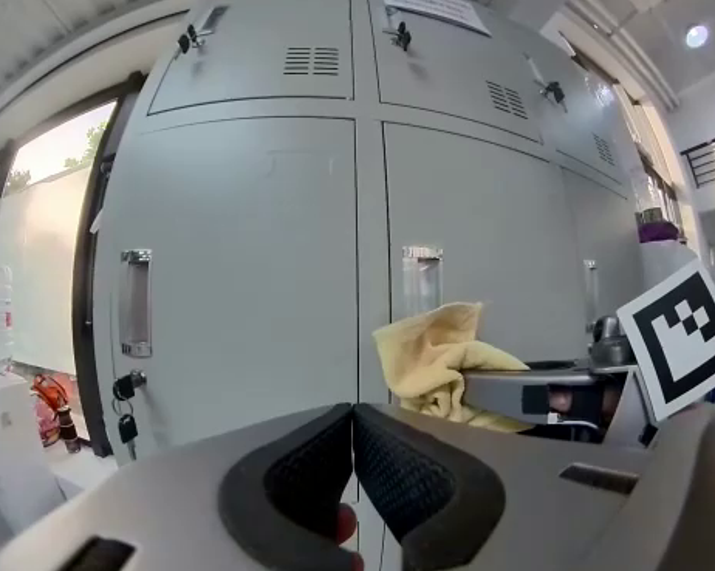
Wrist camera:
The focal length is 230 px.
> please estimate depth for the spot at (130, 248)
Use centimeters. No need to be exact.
about 18 centimeters
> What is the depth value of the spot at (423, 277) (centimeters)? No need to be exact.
about 22 centimeters
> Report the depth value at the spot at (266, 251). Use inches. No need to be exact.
about 8 inches
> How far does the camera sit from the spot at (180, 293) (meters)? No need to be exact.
about 0.19 meters
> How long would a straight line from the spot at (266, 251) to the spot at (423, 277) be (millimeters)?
about 150 millimeters
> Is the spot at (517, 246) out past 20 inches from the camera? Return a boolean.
false
